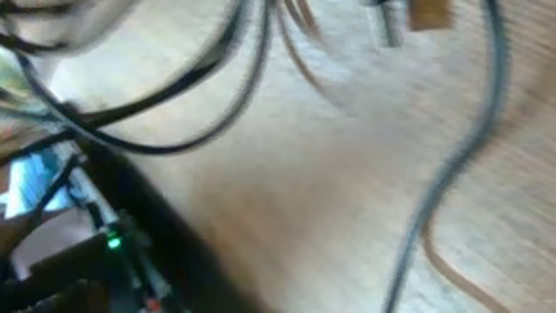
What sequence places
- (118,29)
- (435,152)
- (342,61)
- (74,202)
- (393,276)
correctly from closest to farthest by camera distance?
(435,152) → (342,61) → (393,276) → (118,29) → (74,202)

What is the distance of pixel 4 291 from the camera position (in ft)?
1.362

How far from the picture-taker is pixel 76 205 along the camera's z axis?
1.704ft

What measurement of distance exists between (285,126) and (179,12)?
3.56 inches

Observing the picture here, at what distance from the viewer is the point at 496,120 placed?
0.507ft

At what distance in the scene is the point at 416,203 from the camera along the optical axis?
0.657 feet

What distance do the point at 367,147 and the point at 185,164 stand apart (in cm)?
19.5

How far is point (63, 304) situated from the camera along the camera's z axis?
0.093 metres

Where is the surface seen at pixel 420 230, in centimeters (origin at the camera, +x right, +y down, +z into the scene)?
(4.8, 2.5, 20.5)

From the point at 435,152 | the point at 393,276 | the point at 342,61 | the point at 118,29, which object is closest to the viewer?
the point at 435,152

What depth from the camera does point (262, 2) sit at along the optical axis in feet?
0.772

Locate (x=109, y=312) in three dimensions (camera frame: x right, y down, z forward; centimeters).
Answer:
(-2.5, 2.4, 10.4)

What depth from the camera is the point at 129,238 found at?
1.474 ft

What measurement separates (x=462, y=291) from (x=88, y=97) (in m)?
0.413

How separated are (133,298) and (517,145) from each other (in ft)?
1.137

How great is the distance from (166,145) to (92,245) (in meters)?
0.092

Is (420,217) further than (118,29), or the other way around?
(118,29)

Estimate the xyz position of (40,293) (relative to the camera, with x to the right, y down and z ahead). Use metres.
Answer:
(-0.142, 0.083, 0.425)

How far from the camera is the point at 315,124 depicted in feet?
0.777

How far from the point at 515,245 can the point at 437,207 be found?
0.031 meters

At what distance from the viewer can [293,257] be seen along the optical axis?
30.4cm

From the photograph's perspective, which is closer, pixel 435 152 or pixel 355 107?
pixel 435 152

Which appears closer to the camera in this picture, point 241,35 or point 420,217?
point 420,217
